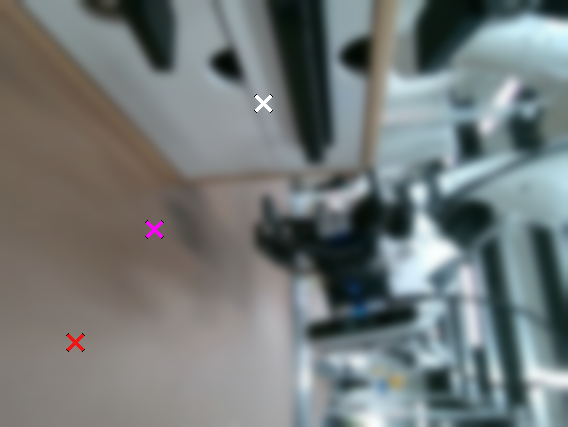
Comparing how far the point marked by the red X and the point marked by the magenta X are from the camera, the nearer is the point marked by the red X.
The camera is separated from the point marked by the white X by 279 mm.
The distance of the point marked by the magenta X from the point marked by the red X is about 140 mm.
